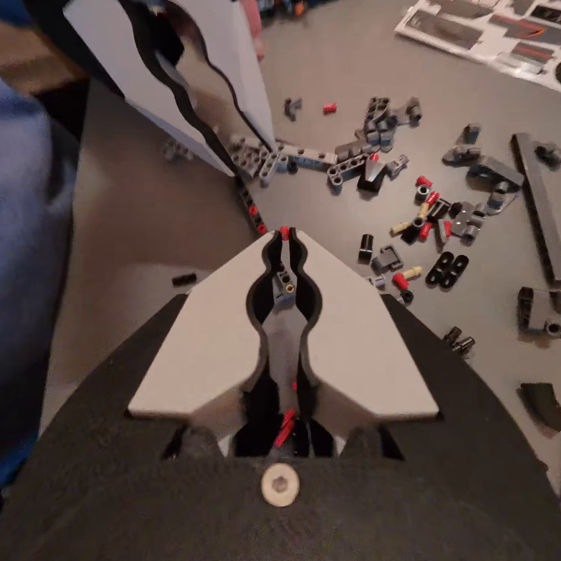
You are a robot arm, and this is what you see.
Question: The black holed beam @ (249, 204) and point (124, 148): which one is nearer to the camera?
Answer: the black holed beam @ (249, 204)

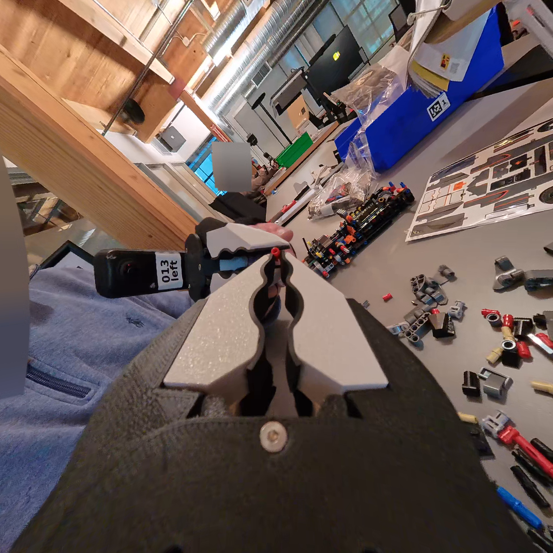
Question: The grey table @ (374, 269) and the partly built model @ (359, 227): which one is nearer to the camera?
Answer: the grey table

